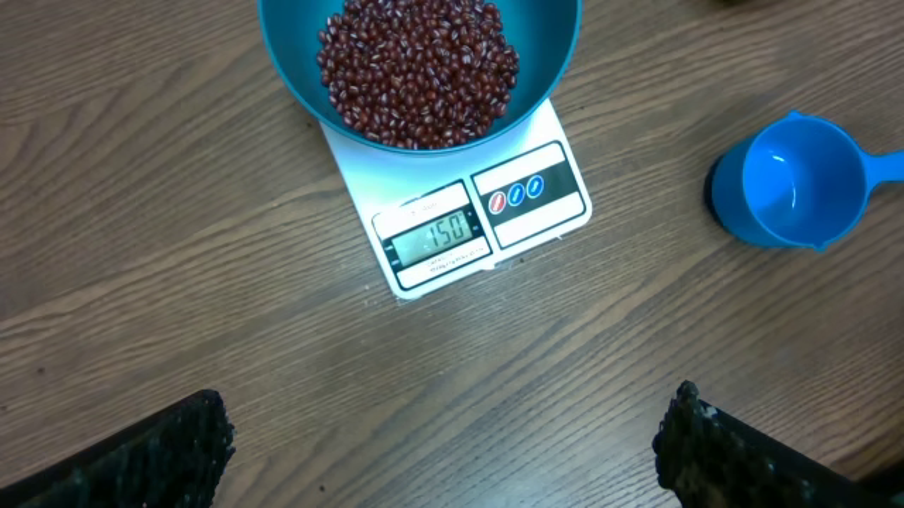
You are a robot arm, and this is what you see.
Operator: With a tolerance of 50 mm, is the gripper pointed at the blue bowl near [541, 21]?
Robot: no
Operator: Find: distance between gripper tips and the scale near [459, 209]. Report lengths in millimetres. Digits only.
Robot: 230
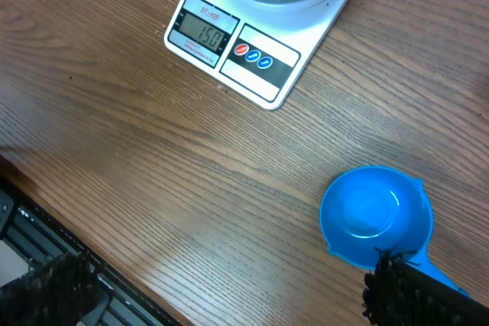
Operator: Find: distance between gripper tips and the scale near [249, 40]. Report lengths in millimetres. Digits only.
Robot: 259
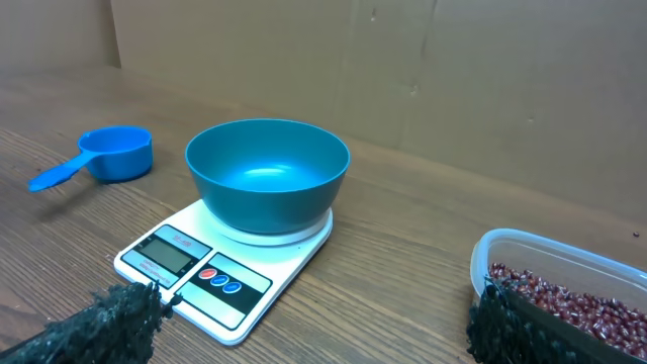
Operator: Find: distance between gripper tips and the small blue scoop near [113, 163]. Report lengths in millimetres. Digits only.
Robot: 425
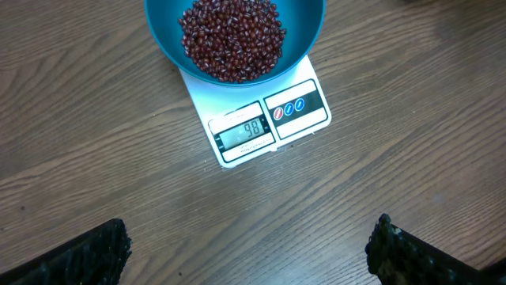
Operator: Find: distance between gripper tips and the blue bowl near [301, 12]. Report lengths in millimetres. Digits only.
Robot: 264
